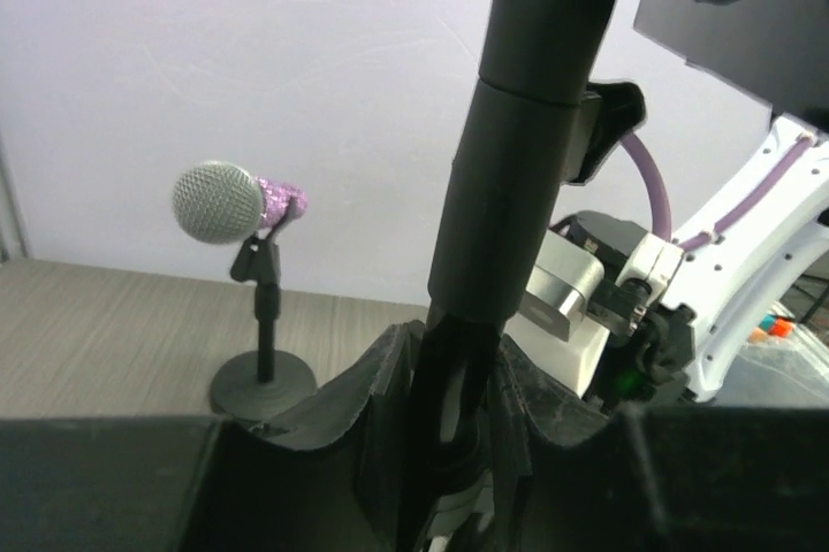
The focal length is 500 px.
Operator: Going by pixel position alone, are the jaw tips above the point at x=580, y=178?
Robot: No.
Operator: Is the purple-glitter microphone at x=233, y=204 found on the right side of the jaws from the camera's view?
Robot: no
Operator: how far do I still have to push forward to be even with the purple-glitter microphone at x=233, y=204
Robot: 13.8 cm or so.
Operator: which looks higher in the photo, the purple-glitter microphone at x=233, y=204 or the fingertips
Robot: The purple-glitter microphone at x=233, y=204 is higher in the photo.
